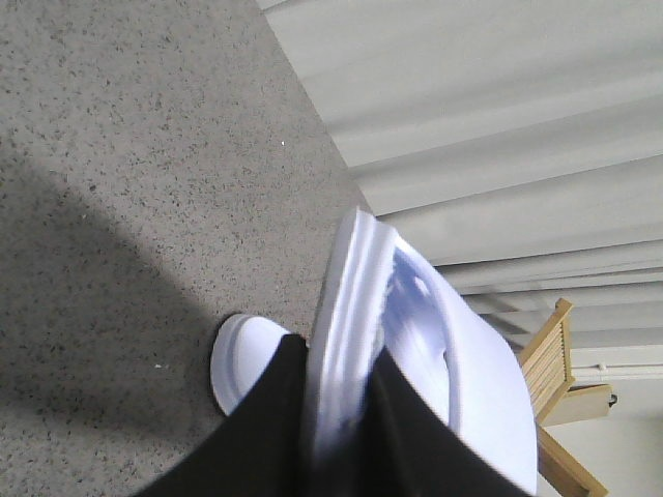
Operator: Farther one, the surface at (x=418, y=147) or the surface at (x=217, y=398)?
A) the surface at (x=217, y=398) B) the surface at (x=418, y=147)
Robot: B
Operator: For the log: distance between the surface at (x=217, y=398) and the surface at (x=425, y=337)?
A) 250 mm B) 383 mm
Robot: A
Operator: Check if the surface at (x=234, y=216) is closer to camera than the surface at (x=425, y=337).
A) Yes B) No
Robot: B
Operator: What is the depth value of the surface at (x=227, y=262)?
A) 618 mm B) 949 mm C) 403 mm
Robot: C
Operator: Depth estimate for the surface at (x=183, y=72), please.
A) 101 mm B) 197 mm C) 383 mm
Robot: C
